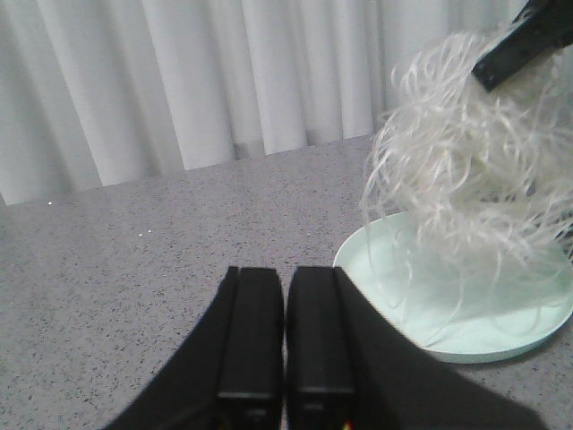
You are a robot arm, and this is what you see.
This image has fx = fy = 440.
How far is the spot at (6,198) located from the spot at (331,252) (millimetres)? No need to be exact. 543 mm
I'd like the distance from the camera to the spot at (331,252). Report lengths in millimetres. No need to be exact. 437 mm
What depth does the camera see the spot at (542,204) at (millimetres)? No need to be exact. 289 mm
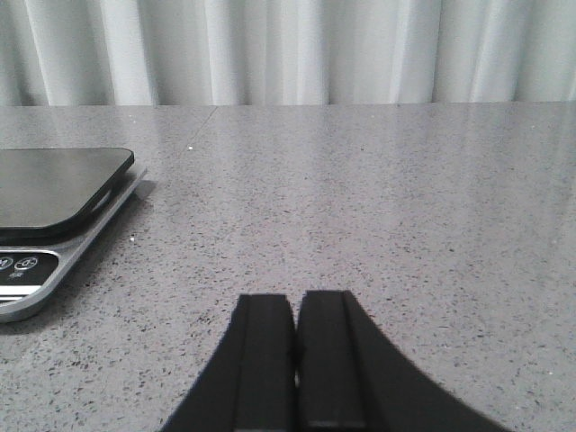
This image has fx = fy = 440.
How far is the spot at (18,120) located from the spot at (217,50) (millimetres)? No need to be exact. 297 mm
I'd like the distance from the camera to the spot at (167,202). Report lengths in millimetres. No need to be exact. 378 mm
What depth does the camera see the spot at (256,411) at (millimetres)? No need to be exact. 68 mm
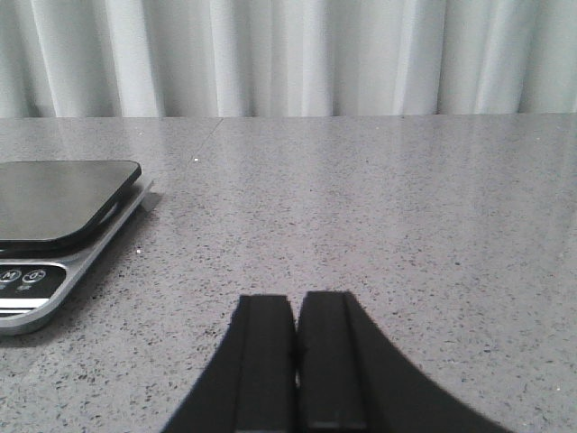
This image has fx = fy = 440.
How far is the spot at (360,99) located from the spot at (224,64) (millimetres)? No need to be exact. 217 mm
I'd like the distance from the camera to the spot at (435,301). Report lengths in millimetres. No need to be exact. 264 mm
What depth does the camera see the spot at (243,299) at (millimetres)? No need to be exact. 107 mm
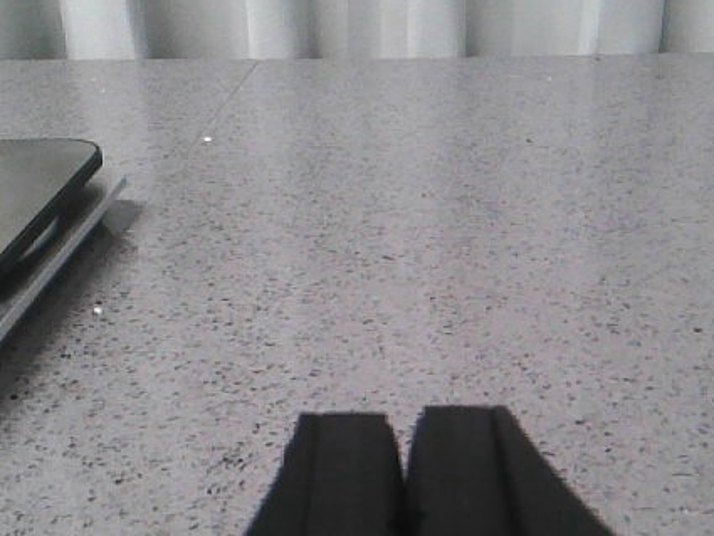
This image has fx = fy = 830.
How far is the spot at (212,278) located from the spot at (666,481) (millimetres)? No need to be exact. 194 mm
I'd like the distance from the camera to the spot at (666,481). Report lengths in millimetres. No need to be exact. 229 mm
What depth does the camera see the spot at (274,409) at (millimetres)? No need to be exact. 264 mm
